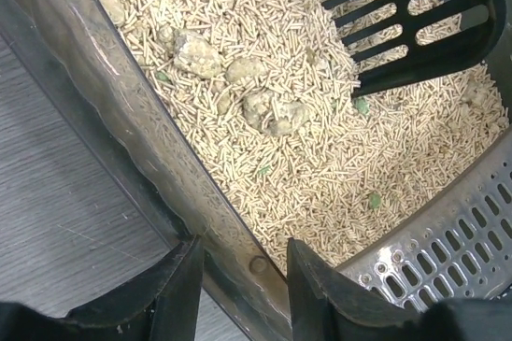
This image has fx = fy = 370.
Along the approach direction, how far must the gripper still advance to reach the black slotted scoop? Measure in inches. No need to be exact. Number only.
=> 3
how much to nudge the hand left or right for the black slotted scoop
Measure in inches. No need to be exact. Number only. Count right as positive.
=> +4
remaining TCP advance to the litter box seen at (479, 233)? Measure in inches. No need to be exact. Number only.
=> 1
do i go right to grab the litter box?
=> yes
